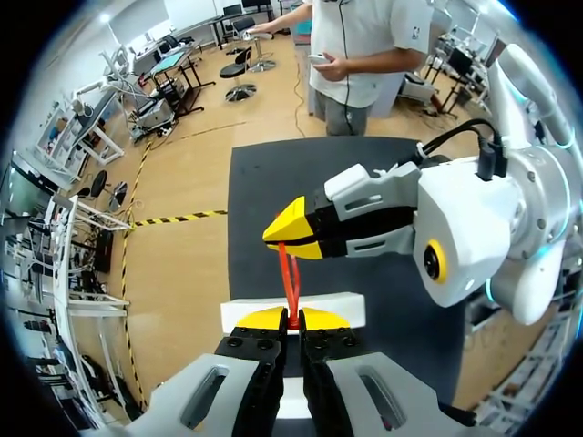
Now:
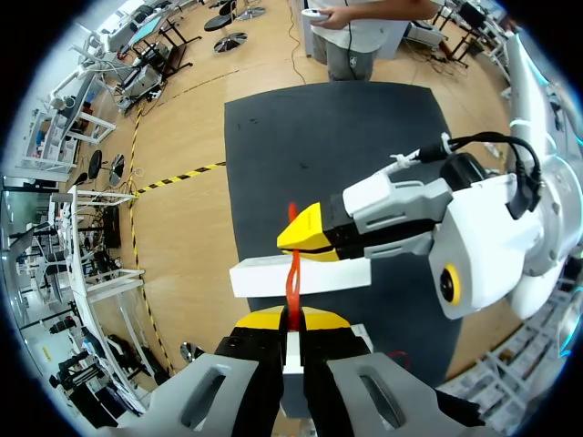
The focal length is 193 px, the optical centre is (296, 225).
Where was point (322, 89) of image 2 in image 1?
[321, 141]
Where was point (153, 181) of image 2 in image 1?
[151, 217]
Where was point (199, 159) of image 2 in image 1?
[199, 204]
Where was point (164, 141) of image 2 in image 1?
[167, 180]
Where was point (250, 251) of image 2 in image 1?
[242, 292]
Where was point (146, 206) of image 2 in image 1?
[141, 239]
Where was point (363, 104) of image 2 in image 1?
[357, 157]
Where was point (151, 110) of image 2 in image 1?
[160, 146]
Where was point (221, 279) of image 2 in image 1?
[206, 324]
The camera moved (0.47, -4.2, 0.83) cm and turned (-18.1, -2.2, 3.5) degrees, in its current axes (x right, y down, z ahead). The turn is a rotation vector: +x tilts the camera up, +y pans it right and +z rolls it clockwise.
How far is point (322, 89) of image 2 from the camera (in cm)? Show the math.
Match in image 1: (321, 141)
Lens distortion: too large to triangulate
Depth ≈ 44.6 cm
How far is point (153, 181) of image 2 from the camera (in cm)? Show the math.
Match in image 1: (151, 217)
Lens distortion: too large to triangulate
Depth ≈ 133.7 cm
